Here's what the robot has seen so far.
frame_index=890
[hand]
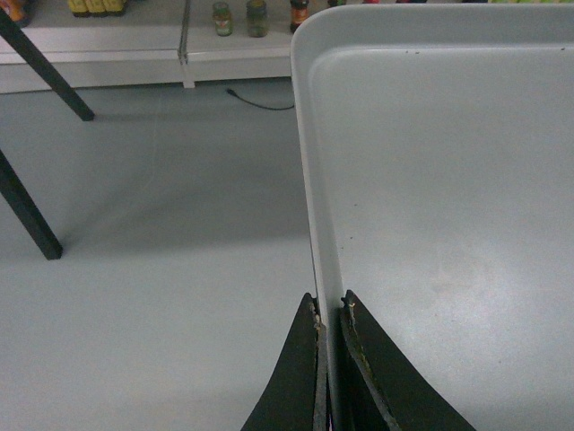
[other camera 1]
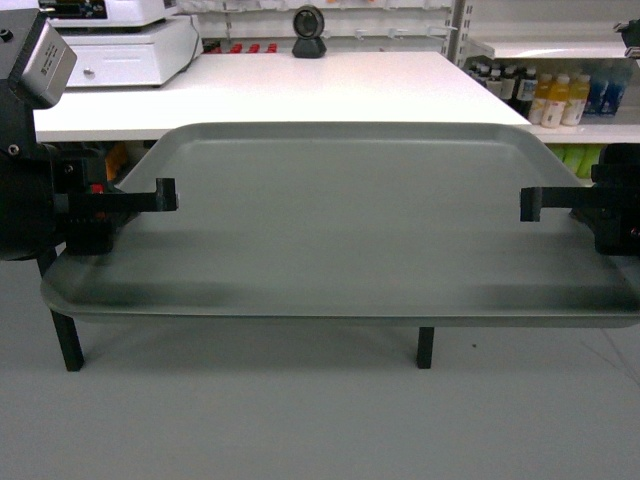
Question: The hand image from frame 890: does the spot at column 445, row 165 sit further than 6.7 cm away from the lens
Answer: Yes

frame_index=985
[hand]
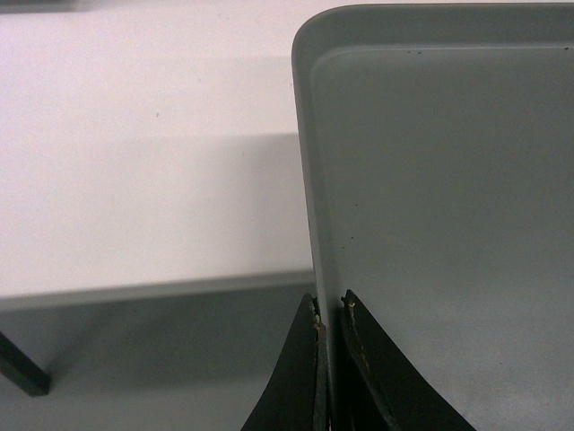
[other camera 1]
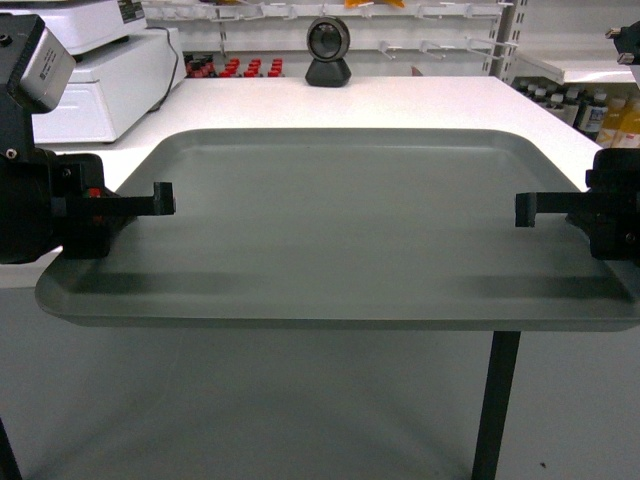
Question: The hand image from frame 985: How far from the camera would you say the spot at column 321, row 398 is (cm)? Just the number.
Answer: 6.8

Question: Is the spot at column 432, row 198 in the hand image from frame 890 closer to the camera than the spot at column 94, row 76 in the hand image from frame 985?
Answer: Yes

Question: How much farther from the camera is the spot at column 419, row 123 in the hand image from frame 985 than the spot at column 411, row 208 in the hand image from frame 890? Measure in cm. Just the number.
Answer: 2.0

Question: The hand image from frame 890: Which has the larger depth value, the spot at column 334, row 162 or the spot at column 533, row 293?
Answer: spot at column 334, row 162

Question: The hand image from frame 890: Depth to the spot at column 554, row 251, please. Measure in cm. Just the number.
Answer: 12.6

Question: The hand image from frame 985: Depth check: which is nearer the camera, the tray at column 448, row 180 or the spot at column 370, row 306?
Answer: spot at column 370, row 306

